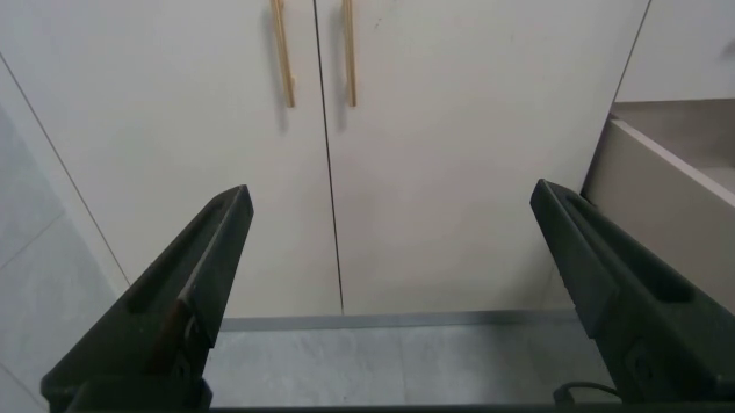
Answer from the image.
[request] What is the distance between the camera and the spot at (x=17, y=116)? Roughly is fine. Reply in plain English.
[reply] Roughly 51 cm from the viewpoint.
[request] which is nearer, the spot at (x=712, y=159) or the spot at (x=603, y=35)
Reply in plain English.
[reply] The spot at (x=603, y=35) is nearer the lens.
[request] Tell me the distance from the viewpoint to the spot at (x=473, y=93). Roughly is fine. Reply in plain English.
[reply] Close to 50 cm.
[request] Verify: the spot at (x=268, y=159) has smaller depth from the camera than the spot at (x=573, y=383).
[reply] Yes.
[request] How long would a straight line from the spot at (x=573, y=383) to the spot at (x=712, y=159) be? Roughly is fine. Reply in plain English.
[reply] Best guess: 47 cm.
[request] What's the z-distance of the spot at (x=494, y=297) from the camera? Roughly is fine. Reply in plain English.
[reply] Close to 73 cm.
